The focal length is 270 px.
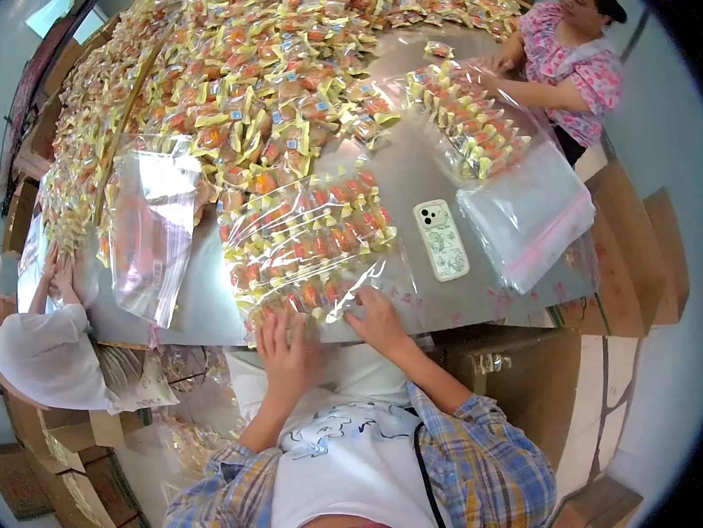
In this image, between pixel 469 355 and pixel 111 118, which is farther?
pixel 469 355

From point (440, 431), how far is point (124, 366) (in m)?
0.87

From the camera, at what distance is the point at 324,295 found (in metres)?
0.48

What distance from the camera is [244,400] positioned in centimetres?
55.6

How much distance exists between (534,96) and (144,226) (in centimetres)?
115.6

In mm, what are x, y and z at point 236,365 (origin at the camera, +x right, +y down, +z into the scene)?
(-270, 246, 574)

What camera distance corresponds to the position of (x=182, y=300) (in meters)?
0.56

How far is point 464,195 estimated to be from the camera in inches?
21.81

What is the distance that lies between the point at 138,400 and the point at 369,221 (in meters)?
0.99

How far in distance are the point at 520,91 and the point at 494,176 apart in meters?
0.38

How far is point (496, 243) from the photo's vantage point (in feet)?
1.70

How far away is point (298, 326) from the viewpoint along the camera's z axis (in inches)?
17.43

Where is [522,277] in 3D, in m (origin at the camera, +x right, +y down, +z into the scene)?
(0.378, 0.030, 0.508)

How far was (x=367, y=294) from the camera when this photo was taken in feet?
1.50

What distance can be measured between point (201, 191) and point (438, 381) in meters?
0.60

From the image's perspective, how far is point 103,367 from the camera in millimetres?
516

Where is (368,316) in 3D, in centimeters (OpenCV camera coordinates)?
(3.0, 9.0, 46.3)

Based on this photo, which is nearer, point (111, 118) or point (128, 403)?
point (111, 118)

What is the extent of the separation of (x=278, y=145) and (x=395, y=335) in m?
0.47

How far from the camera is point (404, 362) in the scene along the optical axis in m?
0.44
